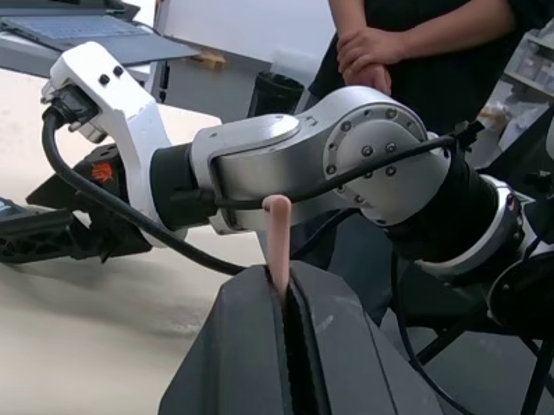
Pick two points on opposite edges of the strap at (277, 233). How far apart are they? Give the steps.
True size ≈ 1.5 cm
Opposite edges: (277, 195), (277, 293)
Size in the image = 293 - 195 = 98 px
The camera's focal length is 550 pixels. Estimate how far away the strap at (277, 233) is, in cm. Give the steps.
Distance = focal length × true size / size in the image = 550 × 1.5 / 98 = 8.4 cm
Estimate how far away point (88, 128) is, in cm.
30.2
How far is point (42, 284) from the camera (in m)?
0.318
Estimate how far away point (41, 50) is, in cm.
83.2
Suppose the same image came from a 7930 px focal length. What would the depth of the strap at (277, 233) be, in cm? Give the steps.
Distance = focal length × true size / size in the image = 7930 × 1.5 / 98 = 121.4 cm
